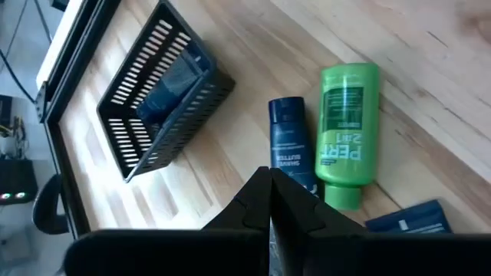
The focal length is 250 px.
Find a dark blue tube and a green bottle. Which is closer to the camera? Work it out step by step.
Dark blue tube: at (288, 143), depth ≈ 18.6 cm
Green bottle: at (347, 134), depth ≈ 16.2 cm
Depths: 16.2 < 18.6
Answer: green bottle
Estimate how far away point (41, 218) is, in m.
0.395
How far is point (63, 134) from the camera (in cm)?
47.6
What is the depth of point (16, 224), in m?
3.036
